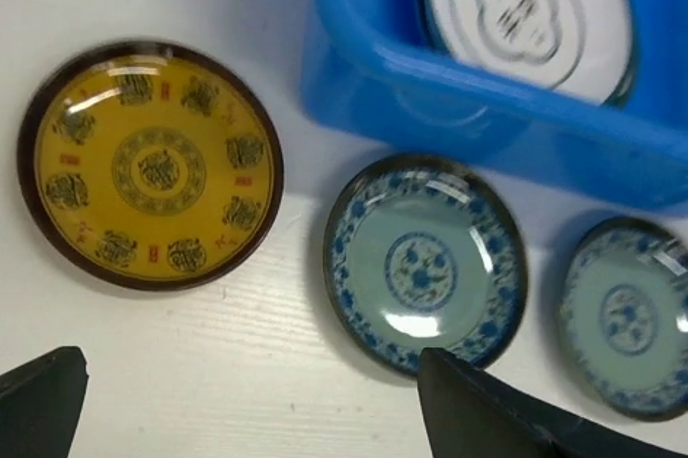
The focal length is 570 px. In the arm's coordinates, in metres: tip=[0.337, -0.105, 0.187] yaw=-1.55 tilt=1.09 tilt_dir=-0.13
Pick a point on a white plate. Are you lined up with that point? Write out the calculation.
White plate: pixel (534, 12)
Going straight down, the gripper lands at: (185, 381)
Gap right in the image ≈ 0.250 m
Gap up in the image ≈ 0.271 m
Image right, in the arm's axes = (cos(yaw), sin(yaw)) = (cos(-1.55), sin(-1.55)) = (0.021, -1.000)
Image up, in the arm's axes = (-sin(yaw), cos(yaw)) = (1.000, 0.021)
Move = gap right · image right + gap up · image up = 0.250 · (0.021, -1.000) + 0.271 · (1.000, 0.021) = (0.276, -0.244) m
Target = tip + move = (0.337, -0.105) + (0.276, -0.244) = (0.613, -0.349) m
Length of the move = √(0.276² + (-0.244)²) = 0.368 m
Lined up (within 0.02 m)? 0.368 ≥ 0.02, so no
